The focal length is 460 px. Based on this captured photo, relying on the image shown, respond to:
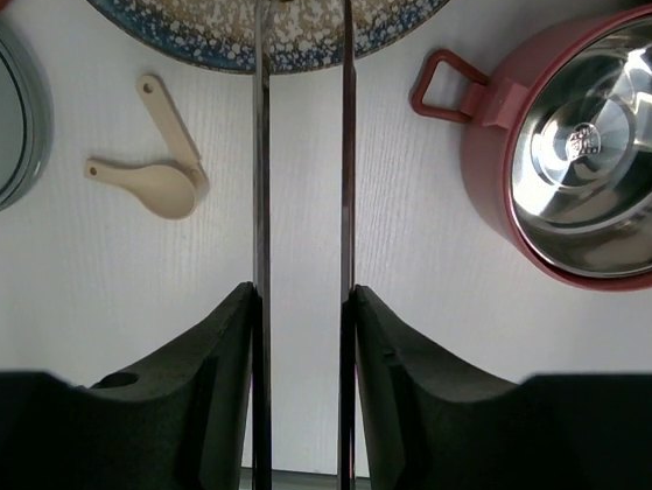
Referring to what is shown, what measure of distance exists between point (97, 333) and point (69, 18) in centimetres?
20.8

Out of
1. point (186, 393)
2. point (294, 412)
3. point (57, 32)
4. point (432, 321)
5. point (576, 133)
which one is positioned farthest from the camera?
point (294, 412)

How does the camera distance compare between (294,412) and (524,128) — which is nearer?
(524,128)

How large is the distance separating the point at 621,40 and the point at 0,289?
0.42 metres

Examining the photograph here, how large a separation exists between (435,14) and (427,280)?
0.17 meters

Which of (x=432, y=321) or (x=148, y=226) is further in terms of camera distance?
(x=432, y=321)

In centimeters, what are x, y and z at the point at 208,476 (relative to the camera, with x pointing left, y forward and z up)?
(2.0, 7.7, -4.0)

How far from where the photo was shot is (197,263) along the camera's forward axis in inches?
12.11

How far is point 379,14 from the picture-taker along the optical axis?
24.6 centimetres

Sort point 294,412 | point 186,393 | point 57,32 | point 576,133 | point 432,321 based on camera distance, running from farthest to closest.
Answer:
point 294,412 → point 432,321 → point 576,133 → point 57,32 → point 186,393

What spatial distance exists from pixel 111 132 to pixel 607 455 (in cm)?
29.9

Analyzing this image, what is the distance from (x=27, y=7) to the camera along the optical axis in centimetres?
24.9

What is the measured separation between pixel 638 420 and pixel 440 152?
268 millimetres

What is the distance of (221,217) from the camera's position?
0.30 metres

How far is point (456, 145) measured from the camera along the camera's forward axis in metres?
0.28

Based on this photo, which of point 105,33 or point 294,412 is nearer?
point 105,33

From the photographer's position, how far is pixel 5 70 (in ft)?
0.82

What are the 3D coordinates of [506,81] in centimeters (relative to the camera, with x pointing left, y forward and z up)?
(-8.9, 22.4, 8.1)

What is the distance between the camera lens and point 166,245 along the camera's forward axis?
30.3 cm

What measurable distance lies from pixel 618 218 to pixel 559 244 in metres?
0.04

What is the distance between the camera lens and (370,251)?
30.9cm

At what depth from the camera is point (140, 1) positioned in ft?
0.79

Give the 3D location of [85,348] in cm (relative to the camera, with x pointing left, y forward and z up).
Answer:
(17.7, 32.9, -7.6)
